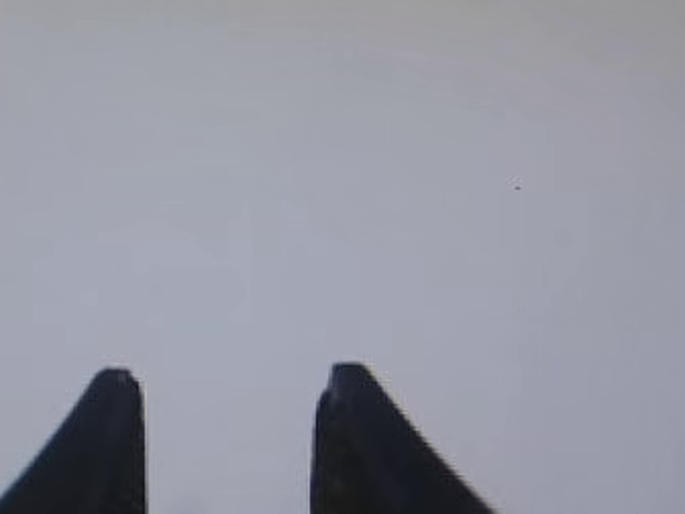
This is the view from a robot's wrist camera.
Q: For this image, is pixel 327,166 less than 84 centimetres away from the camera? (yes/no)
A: yes
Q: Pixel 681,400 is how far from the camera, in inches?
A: 14.8 inches
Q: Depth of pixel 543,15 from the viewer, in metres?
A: 0.483 metres
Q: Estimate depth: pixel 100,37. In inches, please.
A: 17.6 inches
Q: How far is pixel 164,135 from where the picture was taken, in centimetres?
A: 41.7 centimetres
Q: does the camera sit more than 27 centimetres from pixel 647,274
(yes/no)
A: yes
